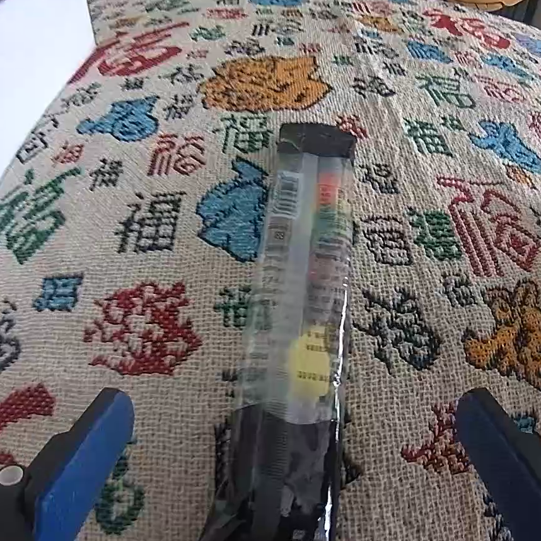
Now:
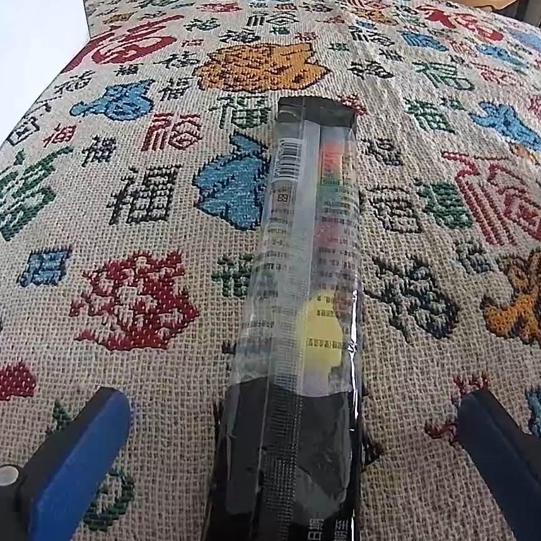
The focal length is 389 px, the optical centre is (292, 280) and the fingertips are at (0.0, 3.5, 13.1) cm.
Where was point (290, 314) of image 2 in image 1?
[283, 347]
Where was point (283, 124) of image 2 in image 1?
[283, 155]
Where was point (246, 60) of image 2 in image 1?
[249, 76]
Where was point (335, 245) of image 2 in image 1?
[327, 282]
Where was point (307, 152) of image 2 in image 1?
[304, 187]
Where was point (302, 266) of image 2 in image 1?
[296, 301]
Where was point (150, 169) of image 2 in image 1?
[155, 195]
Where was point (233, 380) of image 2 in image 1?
[233, 406]
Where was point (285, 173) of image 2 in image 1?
[283, 209]
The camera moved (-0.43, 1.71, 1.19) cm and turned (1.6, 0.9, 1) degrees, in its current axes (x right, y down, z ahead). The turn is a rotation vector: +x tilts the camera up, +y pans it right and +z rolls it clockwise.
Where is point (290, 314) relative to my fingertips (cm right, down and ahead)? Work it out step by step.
In image 1: (283, 347)
Lens distortion: small
With the camera's turn undone = (283, 347) rotated by (-1.6, -0.9, -1) degrees = (278, 358)
Disparity in y = 358 − 314 = 44 px
Pixels from centre = 358 − 280 = 78 px
Depth = (focal length × move down − pixels from centre × move ahead) ÷ disparity = (389 × 1.71 − 78 × 1.19) ÷ 44 = (665.19 − 92.82) ÷ 44 = 572.37 ÷ 44 = 13.0 cm
Right of the camera = (x − centre x) × depth ÷ focal length = (290 − 292) × 13.0 ÷ 389 = -0.1 cm
Down from the camera = (y − centre y) × depth ÷ focal length = (314 − 280) × 13.0 ÷ 389 = 1.1 cm
Offset = (right, down, depth) − fingertips = (-0.1, 1.1, 13.0) − (0.0, 3.5, 13.1) = (-0.1, -2.4, -0.1) cm
Between the fingers? no
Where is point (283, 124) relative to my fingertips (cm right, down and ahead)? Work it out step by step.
In image 1: (283, 155)
Lens distortion: too large to triangulate
Depth ≈ 17.6 cm
Right of the camera ≈ -0.5 cm
Down from the camera ≈ -7.5 cm
Offset = (right, down, depth) − fingertips = (-0.5, -7.5, 17.6) − (0.0, 3.5, 13.1) = (-0.5, -11.0, 4.5) cm
Between the fingers? no
